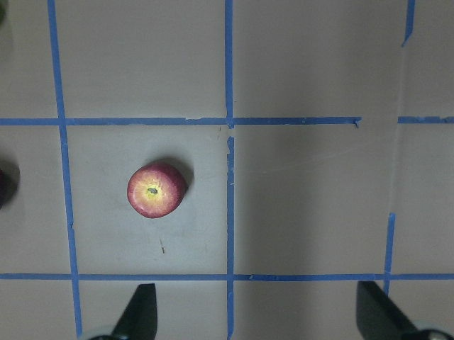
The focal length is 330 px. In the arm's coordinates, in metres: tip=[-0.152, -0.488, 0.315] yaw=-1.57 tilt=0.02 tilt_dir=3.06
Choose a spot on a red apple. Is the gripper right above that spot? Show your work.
Red apple: pixel (157, 190)
Where the gripper would land: (239, 182)
Offset right in the picture ≈ -0.106 m
Offset up in the picture ≈ 0.003 m
Picture right, in the arm's axes = (cos(yaw), sin(yaw)) = (cos(-1.57), sin(-1.57)) = (0.001, -1.000)
Picture up, in the arm's axes = (-sin(yaw), cos(yaw)) = (1.000, 0.001)
Move = offset right · picture right + offset up · picture up = -0.106 · (0.001, -1.000) + 0.003 · (1.000, 0.001) = (0.003, 0.106) m
Goal = tip + move = (-0.152, -0.488) + (0.003, 0.106) = (-0.149, -0.382) m
Distance to move = √(0.003² + 0.106²) = 0.106 m
Lined up (within 0.02 m)? 0.106 ≥ 0.02, so no
